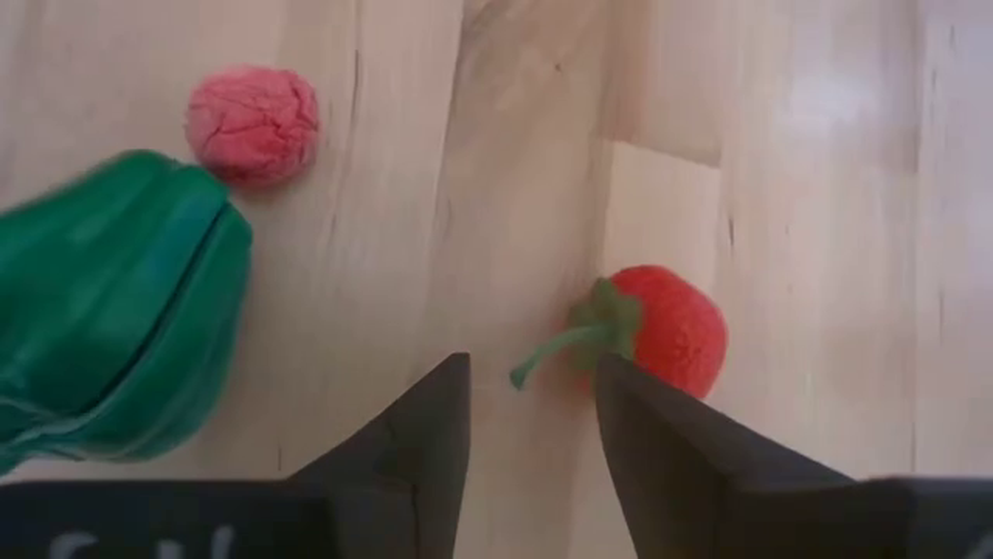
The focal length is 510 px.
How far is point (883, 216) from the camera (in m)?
0.19
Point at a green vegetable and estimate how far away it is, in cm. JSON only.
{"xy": [115, 317], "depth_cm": 7.9}
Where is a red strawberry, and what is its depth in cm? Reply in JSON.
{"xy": [669, 329], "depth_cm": 12.3}
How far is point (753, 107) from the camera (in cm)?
17.5
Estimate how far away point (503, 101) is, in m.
0.15
